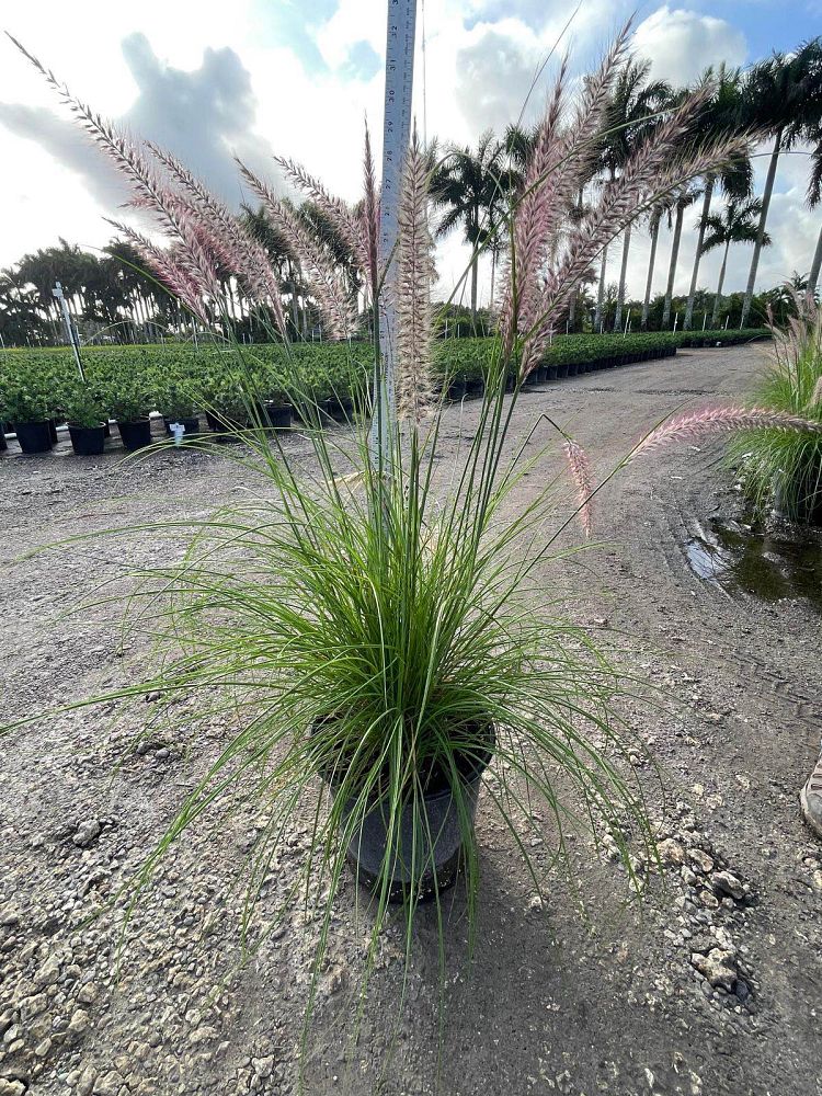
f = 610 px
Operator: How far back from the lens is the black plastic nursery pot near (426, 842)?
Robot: 92.0 cm
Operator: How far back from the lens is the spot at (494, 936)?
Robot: 92.2 cm
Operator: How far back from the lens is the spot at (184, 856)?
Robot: 97.7 cm
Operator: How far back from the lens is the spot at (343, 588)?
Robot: 91.7 cm
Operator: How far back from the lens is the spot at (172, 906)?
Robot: 93.6 cm
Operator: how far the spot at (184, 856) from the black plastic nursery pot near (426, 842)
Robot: 39.1 cm
